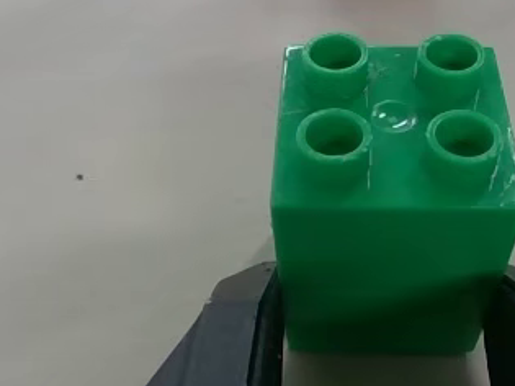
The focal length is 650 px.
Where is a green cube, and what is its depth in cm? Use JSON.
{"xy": [399, 203], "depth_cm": 7.7}
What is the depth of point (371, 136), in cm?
7.9
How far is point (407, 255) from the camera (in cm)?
8.4
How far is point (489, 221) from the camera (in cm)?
7.8
